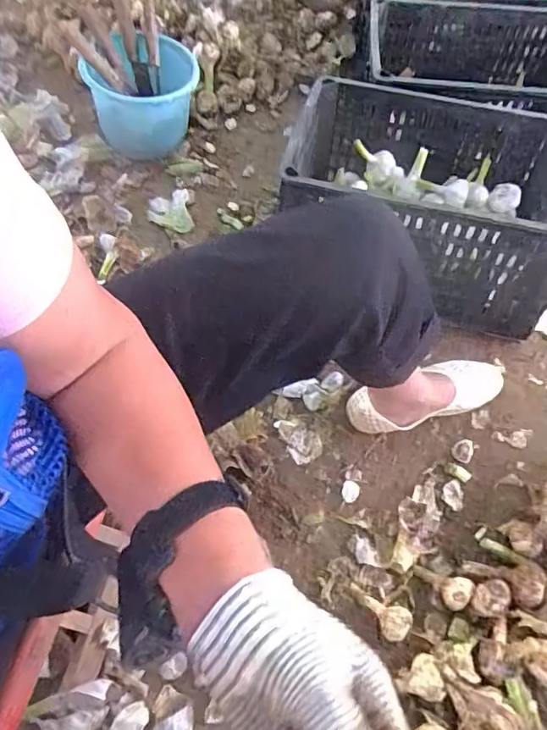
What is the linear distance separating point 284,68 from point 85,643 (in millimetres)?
1182

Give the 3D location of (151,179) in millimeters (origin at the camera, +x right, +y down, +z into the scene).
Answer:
(-240, -364, 1047)

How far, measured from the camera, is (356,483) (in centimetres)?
75.7

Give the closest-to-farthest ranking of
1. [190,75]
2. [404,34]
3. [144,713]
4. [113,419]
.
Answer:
[113,419] → [144,713] → [190,75] → [404,34]

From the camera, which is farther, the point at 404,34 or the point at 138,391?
the point at 404,34

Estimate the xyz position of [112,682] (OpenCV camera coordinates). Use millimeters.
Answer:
(-181, 356, 599)

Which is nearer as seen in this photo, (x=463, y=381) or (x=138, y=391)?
(x=138, y=391)

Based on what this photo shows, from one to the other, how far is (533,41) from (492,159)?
0.389m

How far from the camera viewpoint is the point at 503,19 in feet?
3.524

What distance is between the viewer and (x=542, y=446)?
782 mm

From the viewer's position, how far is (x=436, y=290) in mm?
854

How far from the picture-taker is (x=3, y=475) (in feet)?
0.899

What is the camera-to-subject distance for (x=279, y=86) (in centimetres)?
118.7

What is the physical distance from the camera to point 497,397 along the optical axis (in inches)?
32.47

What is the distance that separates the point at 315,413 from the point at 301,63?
855mm

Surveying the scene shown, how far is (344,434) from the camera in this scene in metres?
0.802

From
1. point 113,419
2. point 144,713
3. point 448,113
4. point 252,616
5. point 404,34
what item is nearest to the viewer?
point 252,616

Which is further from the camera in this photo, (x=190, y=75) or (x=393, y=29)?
(x=393, y=29)

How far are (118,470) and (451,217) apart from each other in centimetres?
59.8

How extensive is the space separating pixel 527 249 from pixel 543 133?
26.6cm

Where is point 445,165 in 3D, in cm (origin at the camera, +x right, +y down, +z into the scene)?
(32.0, -37.0, 99.2)

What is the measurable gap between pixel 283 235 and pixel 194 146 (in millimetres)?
784

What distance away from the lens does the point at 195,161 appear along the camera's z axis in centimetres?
107.1
